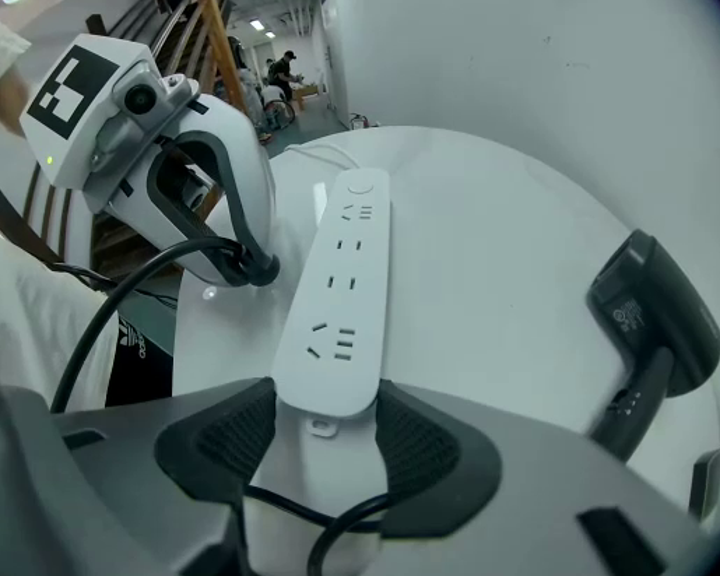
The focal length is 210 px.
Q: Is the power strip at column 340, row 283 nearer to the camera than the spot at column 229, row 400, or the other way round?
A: That would be the spot at column 229, row 400.
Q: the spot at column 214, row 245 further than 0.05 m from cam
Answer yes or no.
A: Yes.
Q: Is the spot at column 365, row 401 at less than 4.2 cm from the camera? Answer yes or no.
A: No.
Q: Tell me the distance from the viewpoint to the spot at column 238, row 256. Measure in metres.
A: 0.105 m, roughly.
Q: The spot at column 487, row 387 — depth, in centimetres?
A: About 11.6 cm from the camera.
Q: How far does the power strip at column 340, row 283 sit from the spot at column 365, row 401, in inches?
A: Looks like 2.4 in.
